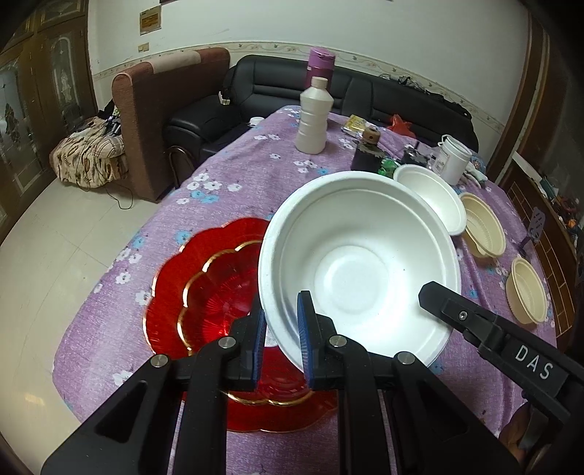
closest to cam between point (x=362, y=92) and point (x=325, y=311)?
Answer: point (x=325, y=311)
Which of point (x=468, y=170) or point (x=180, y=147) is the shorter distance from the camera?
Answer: point (x=468, y=170)
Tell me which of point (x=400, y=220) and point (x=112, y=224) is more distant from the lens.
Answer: point (x=112, y=224)
